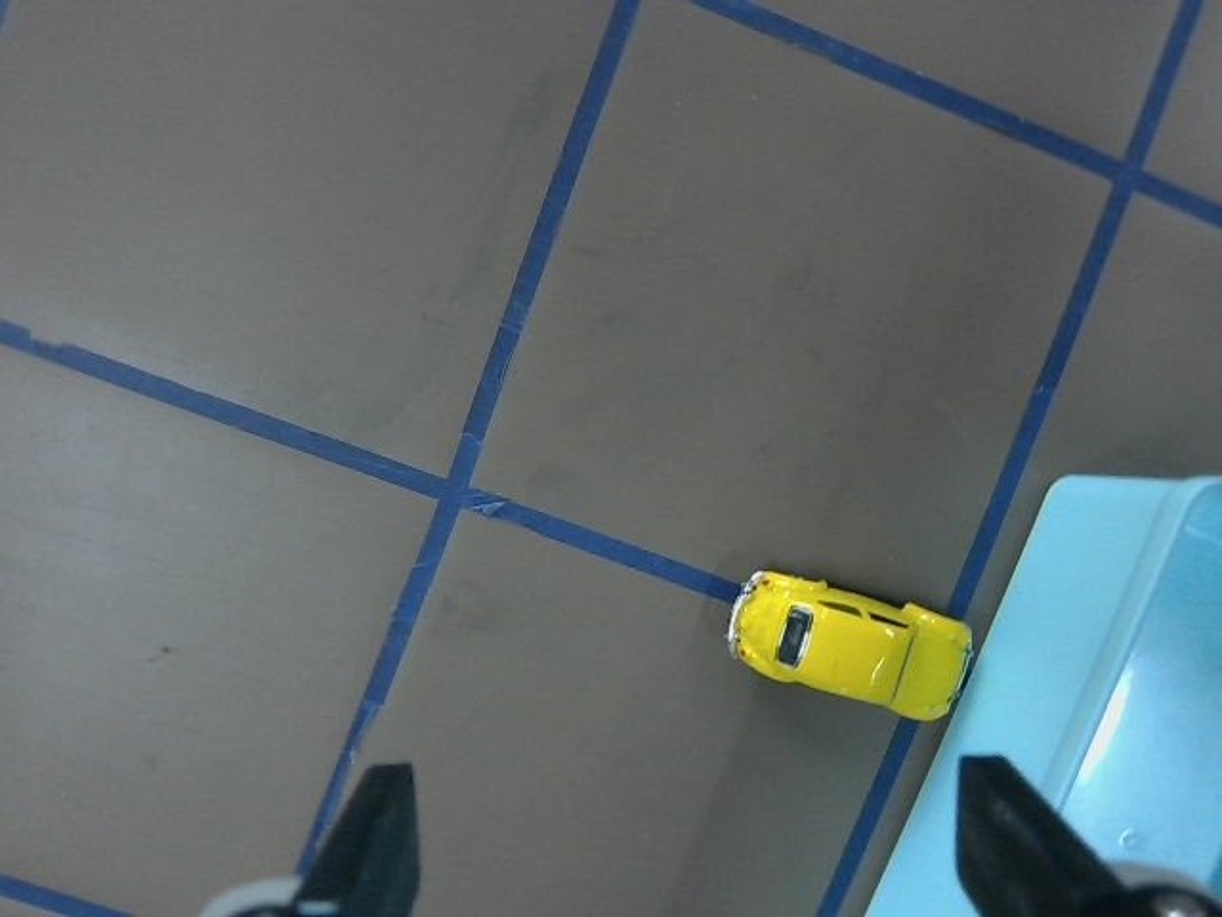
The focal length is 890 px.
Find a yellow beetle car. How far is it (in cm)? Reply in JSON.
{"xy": [804, 631], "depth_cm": 37.6}
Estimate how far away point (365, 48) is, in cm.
37.2
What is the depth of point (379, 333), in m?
0.385
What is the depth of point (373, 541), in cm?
39.5
